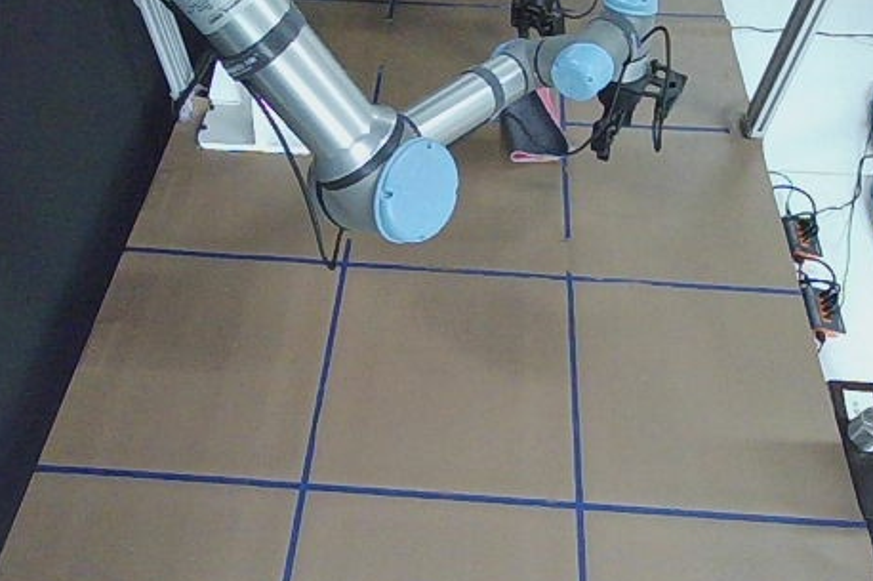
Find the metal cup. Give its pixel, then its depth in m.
(868, 431), 1.079 m
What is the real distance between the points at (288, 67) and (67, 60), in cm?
72.0
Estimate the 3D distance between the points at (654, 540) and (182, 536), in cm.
65.9
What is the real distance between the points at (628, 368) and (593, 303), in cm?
13.3
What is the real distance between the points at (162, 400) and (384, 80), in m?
0.835
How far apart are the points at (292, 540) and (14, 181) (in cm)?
68.1
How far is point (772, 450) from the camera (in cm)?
105.6
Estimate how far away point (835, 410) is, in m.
1.112
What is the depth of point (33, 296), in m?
1.158
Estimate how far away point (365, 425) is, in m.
1.080
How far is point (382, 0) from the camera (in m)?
1.715
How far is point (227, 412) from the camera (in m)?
1.090
